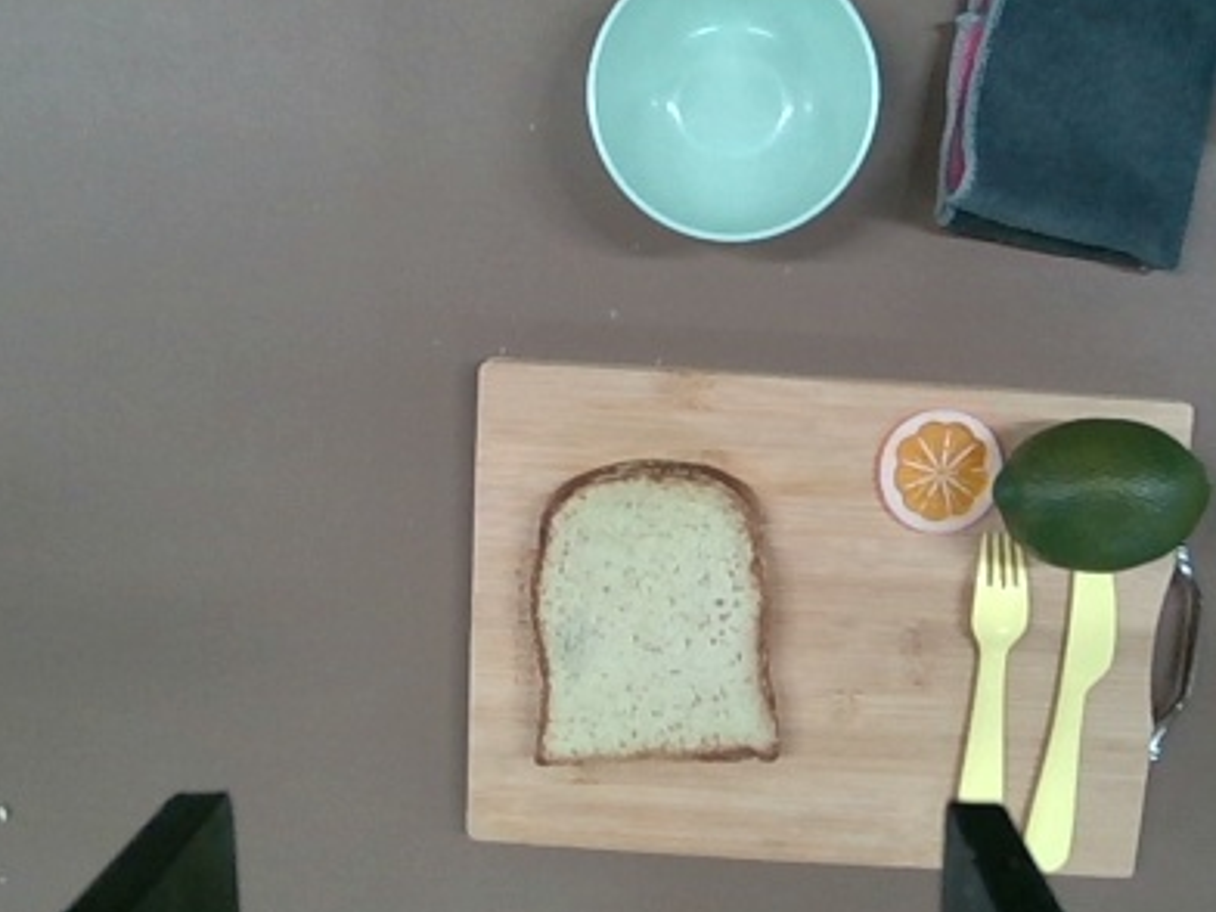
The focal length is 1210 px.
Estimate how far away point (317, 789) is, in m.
0.602
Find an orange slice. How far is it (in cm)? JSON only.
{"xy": [938, 457], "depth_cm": 55.0}
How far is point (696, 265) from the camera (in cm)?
55.8
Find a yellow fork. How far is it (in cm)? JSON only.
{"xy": [1000, 612], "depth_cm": 55.6}
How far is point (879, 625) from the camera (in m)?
0.568
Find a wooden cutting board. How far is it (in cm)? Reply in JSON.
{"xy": [870, 597], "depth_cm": 56.6}
